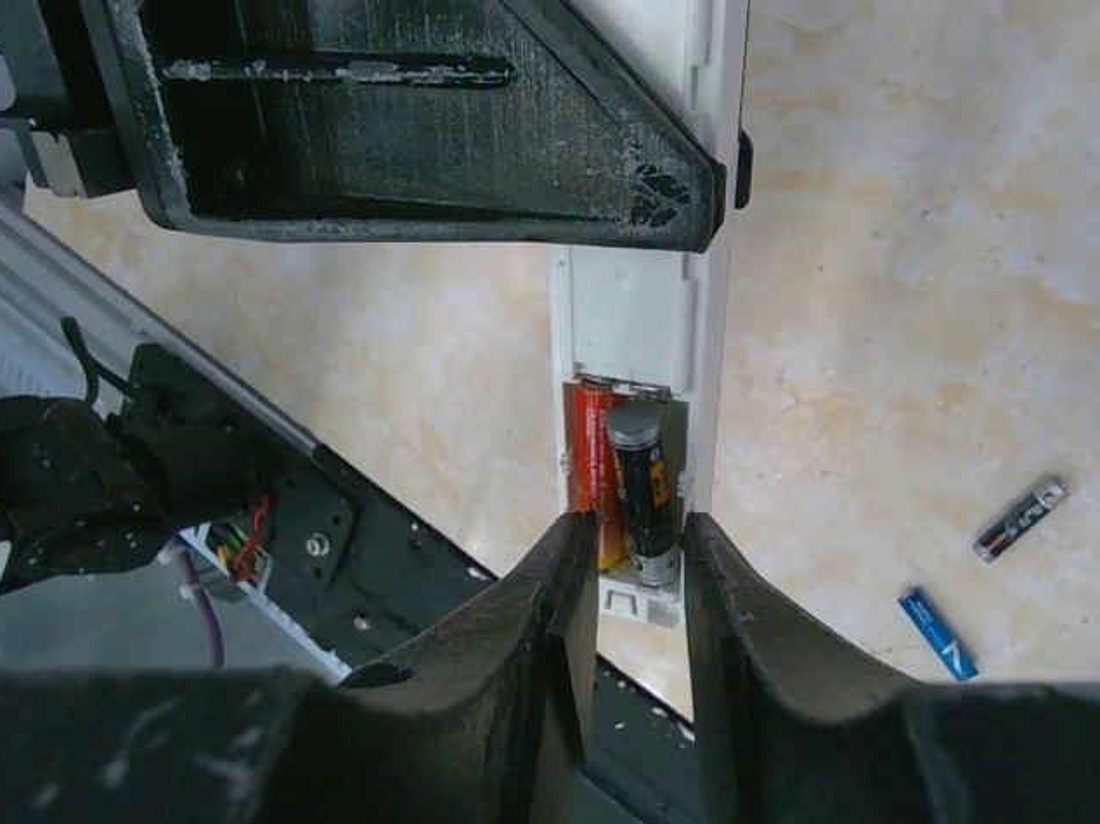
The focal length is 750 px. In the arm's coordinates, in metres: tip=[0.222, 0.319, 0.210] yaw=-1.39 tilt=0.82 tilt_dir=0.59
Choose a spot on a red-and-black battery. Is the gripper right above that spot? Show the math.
Red-and-black battery: at (589, 459)
Where the gripper would land: (636, 523)
Error right in the picture ~ -0.008 m
Error up in the picture ~ 0.014 m
Picture right, in the arm's axes = (cos(yaw), sin(yaw)) = (cos(-1.39), sin(-1.39)) = (0.180, -0.984)
Picture up, in the arm's axes = (-sin(yaw), cos(yaw)) = (0.984, 0.180)
Move = error right * picture right + error up * picture up = -0.008 * (0.180, -0.984) + 0.014 * (0.984, 0.180) = (0.012, 0.010) m
Target = tip + move = (0.222, 0.319) + (0.012, 0.010) = (0.234, 0.329) m
Length of the move = sqrt(0.012**2 + 0.010**2) = 0.016 m
Lined up (within 0.02 m)? 0.016 < 0.02, so yes
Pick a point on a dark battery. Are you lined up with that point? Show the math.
Dark battery: at (645, 485)
Where the gripper would land: (636, 523)
Error right in the picture ~ 0.004 m
Error up in the picture ~ 0.009 m
Picture right, in the arm's axes = (cos(yaw), sin(yaw)) = (cos(-1.39), sin(-1.39)) = (0.180, -0.984)
Picture up, in the arm's axes = (-sin(yaw), cos(yaw)) = (0.984, 0.180)
Move = error right * picture right + error up * picture up = 0.004 * (0.180, -0.984) + 0.009 * (0.984, 0.180) = (0.010, -0.002) m
Target = tip + move = (0.222, 0.319) + (0.010, -0.002) = (0.232, 0.317) m
Length of the move = sqrt(0.010**2 + (-0.002)**2) = 0.010 m
Lined up (within 0.02 m)? 0.010 < 0.02, so yes
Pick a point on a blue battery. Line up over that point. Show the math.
Blue battery: at (938, 630)
Where the gripper would land: (636, 523)
Error right in the picture ~ 0.055 m
Error up in the picture ~ -0.089 m
Picture right, in the arm's axes = (cos(yaw), sin(yaw)) = (cos(-1.39), sin(-1.39)) = (0.180, -0.984)
Picture up, in the arm's axes = (-sin(yaw), cos(yaw)) = (0.984, 0.180)
Move = error right * picture right + error up * picture up = 0.055 * (0.180, -0.984) + (-0.089) * (0.984, 0.180) = (-0.078, -0.070) m
Target = tip + move = (0.222, 0.319) + (-0.078, -0.070) = (0.144, 0.249) m
Length of the move = sqrt((-0.078)**2 + (-0.070)**2) = 0.105 m
Already lined up (within 0.02 m)? 0.105 >= 0.02, so no
